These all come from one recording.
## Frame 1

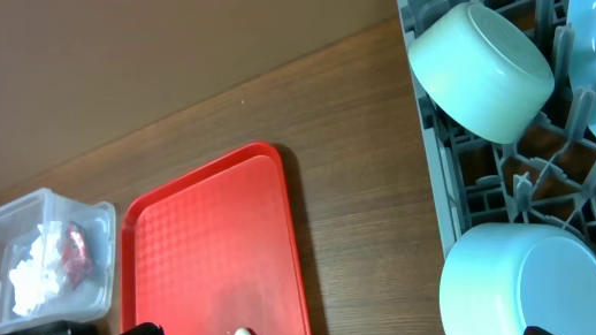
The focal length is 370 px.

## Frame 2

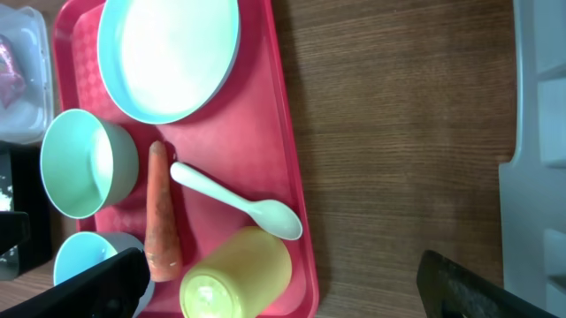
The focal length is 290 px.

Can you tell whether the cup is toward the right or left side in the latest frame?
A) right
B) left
B
